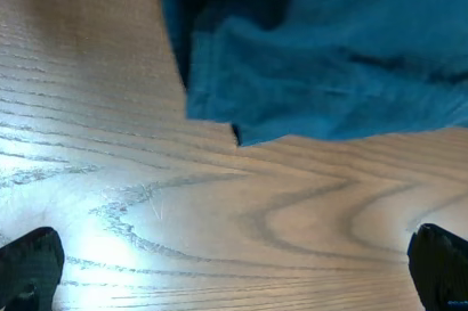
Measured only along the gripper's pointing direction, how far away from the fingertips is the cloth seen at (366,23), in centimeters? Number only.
21.9

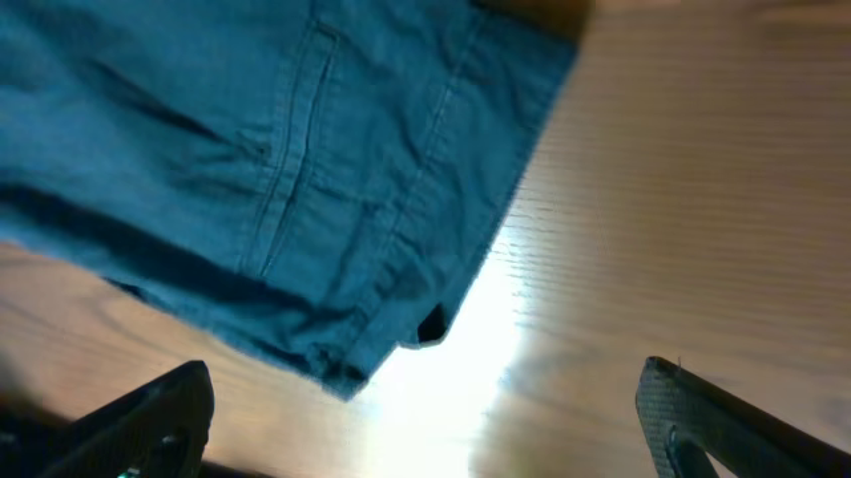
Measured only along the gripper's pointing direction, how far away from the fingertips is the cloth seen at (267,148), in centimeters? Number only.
15.2

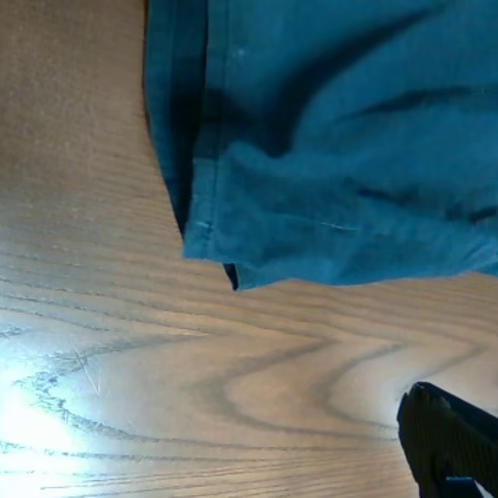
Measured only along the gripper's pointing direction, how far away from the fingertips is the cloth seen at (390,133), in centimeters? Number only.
22.8

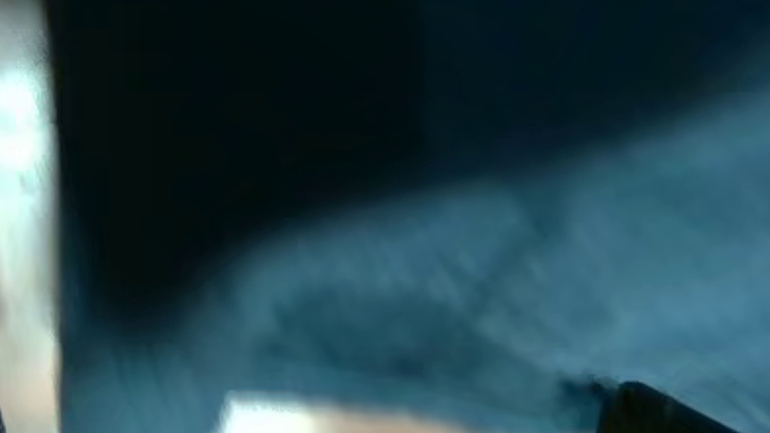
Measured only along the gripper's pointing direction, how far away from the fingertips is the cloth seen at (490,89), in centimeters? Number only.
3.9

